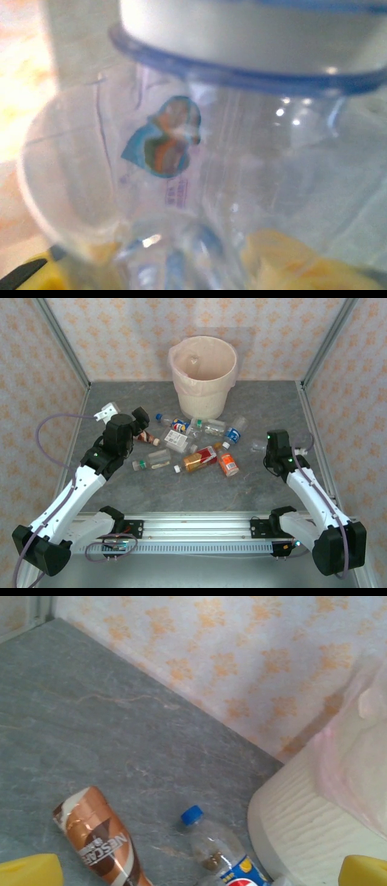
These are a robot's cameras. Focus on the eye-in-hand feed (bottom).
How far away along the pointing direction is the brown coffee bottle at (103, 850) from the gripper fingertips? 154 mm.
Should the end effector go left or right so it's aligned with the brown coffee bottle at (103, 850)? Left.
